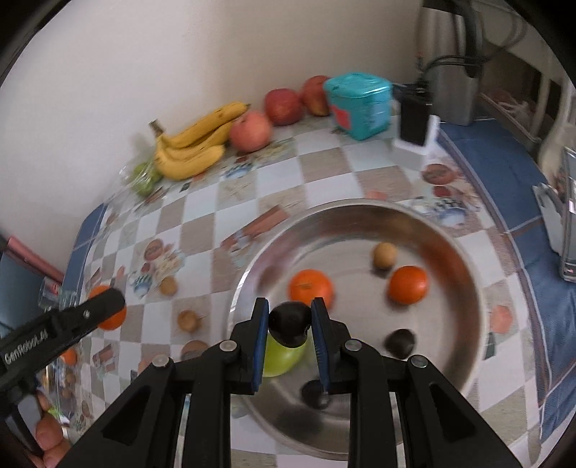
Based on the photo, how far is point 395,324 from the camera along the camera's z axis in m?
0.174

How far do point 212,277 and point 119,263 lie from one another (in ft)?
0.841

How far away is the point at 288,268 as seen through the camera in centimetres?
22.8

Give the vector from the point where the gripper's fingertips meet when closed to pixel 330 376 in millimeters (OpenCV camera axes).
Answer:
(14, 7, -64)

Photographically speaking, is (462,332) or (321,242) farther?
(321,242)

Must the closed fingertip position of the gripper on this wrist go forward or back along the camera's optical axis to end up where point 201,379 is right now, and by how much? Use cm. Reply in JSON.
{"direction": "back", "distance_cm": 7.3}

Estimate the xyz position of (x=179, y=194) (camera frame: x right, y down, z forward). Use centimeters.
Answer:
(-19.5, -9.7, 36.3)

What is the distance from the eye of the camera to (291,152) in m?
0.318

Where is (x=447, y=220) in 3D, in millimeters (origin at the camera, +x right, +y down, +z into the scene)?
(178, -30, 197)

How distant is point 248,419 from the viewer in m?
0.169

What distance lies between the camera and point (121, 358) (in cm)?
24.6

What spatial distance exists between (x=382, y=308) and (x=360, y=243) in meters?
0.069

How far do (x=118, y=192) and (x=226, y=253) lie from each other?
35.3 cm

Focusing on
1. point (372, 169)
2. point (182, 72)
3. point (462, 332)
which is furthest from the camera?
point (182, 72)

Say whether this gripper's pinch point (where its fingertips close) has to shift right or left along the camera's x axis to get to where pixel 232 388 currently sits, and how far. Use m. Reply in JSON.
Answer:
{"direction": "left", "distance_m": 0.020}

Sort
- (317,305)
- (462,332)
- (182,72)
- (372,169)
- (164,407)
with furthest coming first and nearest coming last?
(182,72) → (372,169) → (462,332) → (317,305) → (164,407)

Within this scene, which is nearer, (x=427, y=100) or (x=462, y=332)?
(x=462, y=332)

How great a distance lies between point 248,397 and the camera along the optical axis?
155mm

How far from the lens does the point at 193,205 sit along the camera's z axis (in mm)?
334

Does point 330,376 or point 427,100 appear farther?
point 427,100

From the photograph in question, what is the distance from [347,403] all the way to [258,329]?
0.452 feet

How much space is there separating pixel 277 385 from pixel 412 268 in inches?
6.28

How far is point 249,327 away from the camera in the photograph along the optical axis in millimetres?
91

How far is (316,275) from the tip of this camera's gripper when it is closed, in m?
0.065

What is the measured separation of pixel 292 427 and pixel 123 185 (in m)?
0.630

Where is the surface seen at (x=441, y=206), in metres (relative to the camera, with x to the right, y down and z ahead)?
(0.178, -0.048, 0.206)

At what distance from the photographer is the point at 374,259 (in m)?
0.195
